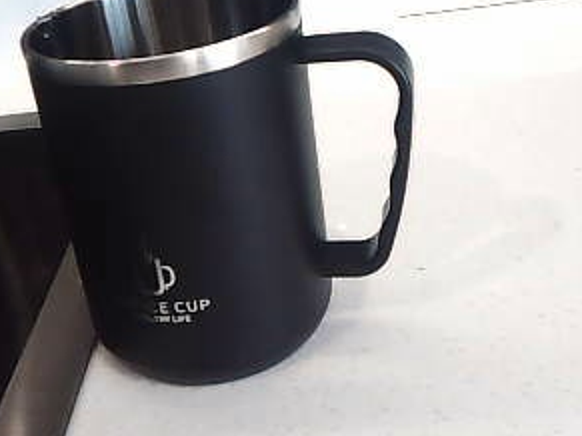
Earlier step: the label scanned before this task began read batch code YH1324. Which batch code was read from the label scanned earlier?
The batch code read earlier was YH1324.
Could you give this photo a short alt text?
A black mug with a silver rim and a side handle stands on a pale speckled surface.
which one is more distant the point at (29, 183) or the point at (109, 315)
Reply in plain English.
It would be the point at (29, 183).
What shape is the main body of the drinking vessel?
Roughly cylindrical
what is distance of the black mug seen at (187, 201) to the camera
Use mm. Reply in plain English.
About 251 mm from the camera.
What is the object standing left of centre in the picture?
A black mug
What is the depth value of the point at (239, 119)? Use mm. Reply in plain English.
Estimated at 246 mm.
